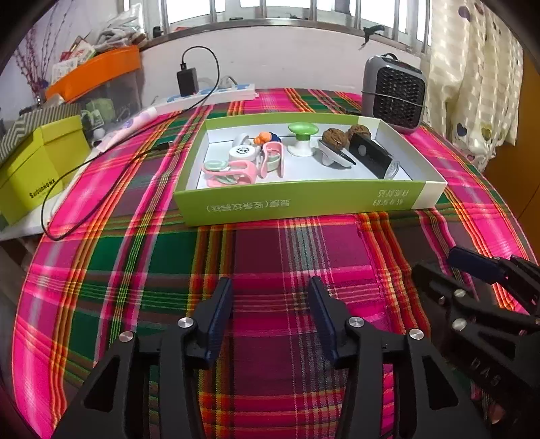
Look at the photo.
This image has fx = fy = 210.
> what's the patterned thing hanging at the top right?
a light-coloured curtain
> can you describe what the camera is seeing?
A gripper's black fingers reach over a table with a bright plaid cloth, where a shallow tray of small items sits near a dark boxy device, with a window behind.
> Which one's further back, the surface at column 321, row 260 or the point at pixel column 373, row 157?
the point at pixel column 373, row 157
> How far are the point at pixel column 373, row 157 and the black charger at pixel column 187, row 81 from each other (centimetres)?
approx. 41.6 centimeters
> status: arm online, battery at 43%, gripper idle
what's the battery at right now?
43%
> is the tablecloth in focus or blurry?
mostly in focus
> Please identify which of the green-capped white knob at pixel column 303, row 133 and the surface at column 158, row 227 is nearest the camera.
the surface at column 158, row 227
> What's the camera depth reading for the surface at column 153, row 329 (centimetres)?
approx. 10.7 centimeters
